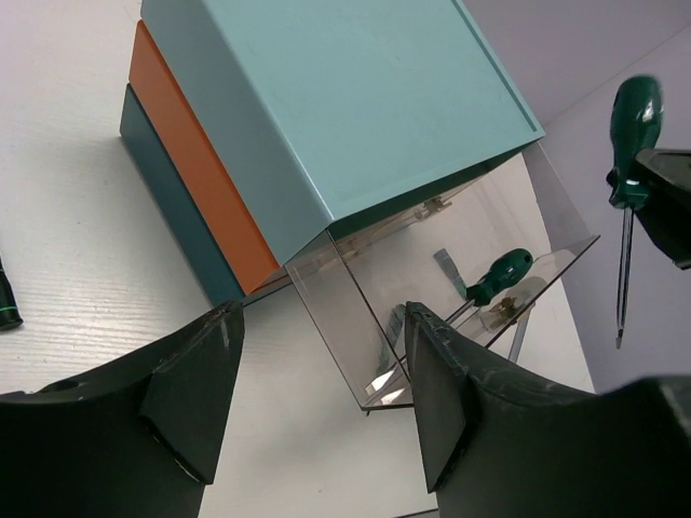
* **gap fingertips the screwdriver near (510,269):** 322mm
